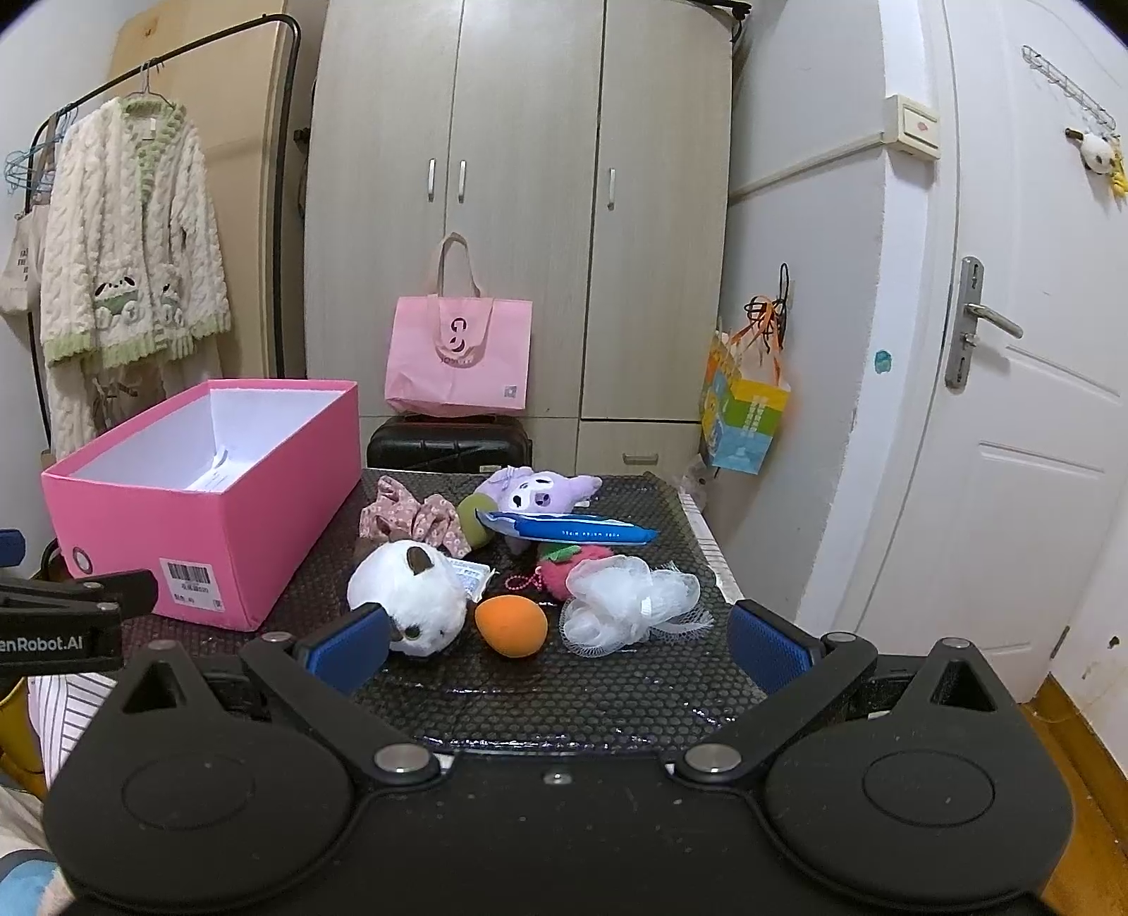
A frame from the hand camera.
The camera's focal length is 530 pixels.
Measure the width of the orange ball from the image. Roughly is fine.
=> Approximately 0.04 m.
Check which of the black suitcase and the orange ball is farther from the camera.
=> The black suitcase.
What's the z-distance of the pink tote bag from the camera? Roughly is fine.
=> Approximately 1.10 m.
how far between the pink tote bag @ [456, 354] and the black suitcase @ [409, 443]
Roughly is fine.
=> Approximately 0.22 m.
